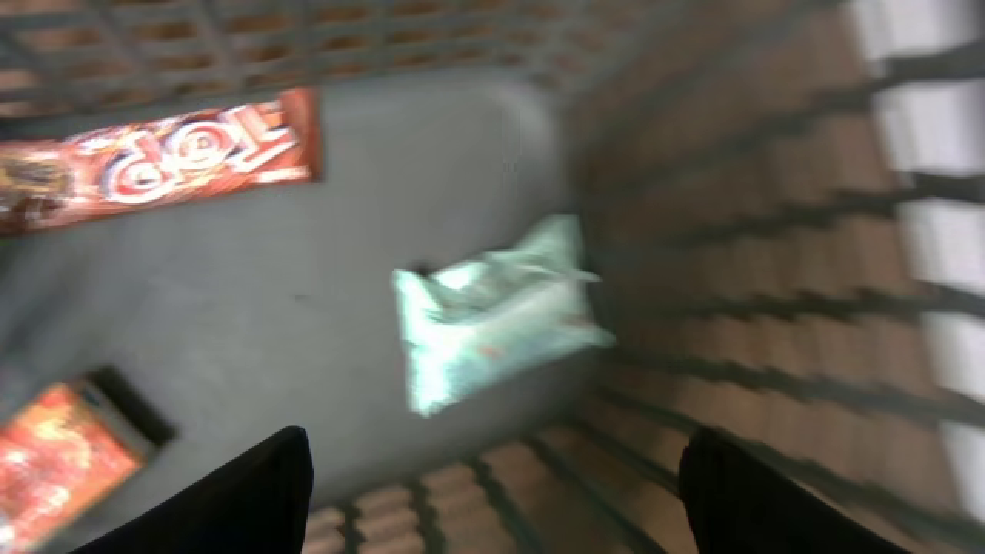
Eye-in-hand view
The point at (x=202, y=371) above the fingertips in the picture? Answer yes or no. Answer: Yes.
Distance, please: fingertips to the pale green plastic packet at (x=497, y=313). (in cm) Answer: roughly 19.8 centimeters
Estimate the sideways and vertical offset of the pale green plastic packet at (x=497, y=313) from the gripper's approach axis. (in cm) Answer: Go 0.1 centimeters right and 7.5 centimeters down.
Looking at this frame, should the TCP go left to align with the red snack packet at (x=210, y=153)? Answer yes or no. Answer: Yes.
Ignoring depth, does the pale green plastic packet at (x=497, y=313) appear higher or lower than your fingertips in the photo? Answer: In the photo, the pale green plastic packet at (x=497, y=313) appears higher than the fingertips.
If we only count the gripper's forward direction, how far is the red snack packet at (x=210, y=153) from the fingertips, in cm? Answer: I'd say 19.0 centimeters.
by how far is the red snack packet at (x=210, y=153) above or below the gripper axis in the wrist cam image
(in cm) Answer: You need 1.7 centimeters up.
